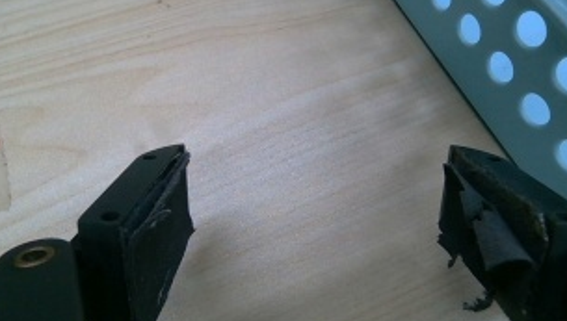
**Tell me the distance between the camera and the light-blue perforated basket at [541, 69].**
10.0 centimetres.

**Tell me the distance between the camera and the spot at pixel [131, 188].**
7.5 centimetres.

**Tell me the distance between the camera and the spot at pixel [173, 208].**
8.5 centimetres.

